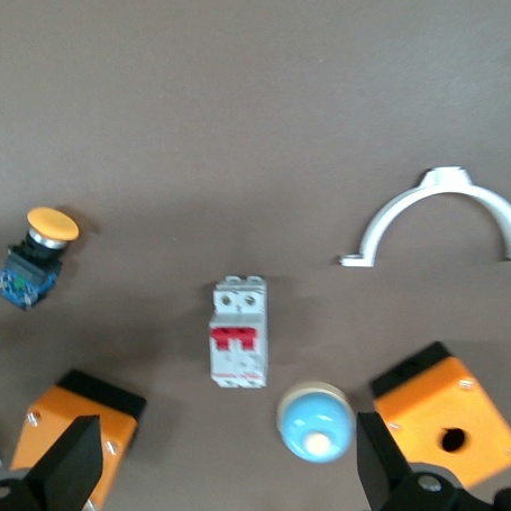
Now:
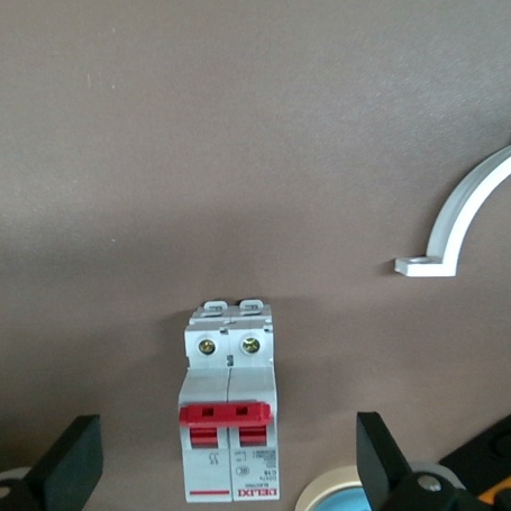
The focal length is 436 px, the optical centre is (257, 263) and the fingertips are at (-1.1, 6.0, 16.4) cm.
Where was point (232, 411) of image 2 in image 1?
[237, 331]
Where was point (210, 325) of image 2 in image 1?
[228, 288]
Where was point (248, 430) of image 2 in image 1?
[245, 342]
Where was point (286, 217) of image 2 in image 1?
[276, 227]
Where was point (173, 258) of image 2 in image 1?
[208, 250]
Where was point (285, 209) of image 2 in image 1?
[276, 222]
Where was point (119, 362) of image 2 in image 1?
[174, 310]
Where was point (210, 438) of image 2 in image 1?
[225, 345]
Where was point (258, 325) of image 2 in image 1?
[255, 289]
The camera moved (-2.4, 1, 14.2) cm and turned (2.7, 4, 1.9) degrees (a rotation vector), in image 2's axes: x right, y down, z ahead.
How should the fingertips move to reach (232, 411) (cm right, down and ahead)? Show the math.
Match in image 1: (237, 331)
Lens distortion: small
Without the rotation = (237, 331) rotated by (-2.7, -4, -1.9) degrees = (209, 354)
Shift in y = 354 - 411 = -57 px
Pixels from centre = 354 - 263 = 91 px
Depth = (focal length * move down - pixels from centre * move ahead) / shift = (436 * 1 - 91 * 14.2) / (-57) = (436 - 1292.2) / (-57) = -856.2 / (-57) = 15.0 cm
Right of the camera = (x - centre x) * depth / focal length = (232 - 257) * 15.0 / 436 = -0.9 cm
Down from the camera = (y - centre y) * depth / focal length = (411 - 263) * 15.0 / 436 = 5.1 cm
From the fingertips = (right, down, depth) - fingertips = (-0.9, 5.1, 15.0) - (-1.1, 6.0, 16.4) = (0.2, -0.9, -1.4) cm
Between the fingers? maybe
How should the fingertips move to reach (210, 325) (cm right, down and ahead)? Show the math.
Match in image 1: (228, 288)
Lens distortion: small, but there's too little parallax to triangulate reliably
Estimated depth: about 18.0 cm
Right of the camera = (x - centre x) * depth / focal length = (210 - 257) * 18.0 / 436 = -1.9 cm
Down from the camera = (y - centre y) * depth / focal length = (325 - 263) * 18.0 / 436 = 2.6 cm
From the fingertips = (right, down, depth) - fingertips = (-1.9, 2.6, 18.0) - (-1.1, 6.0, 16.4) = (-0.8, -3.4, 1.6) cm
Between the fingers? no
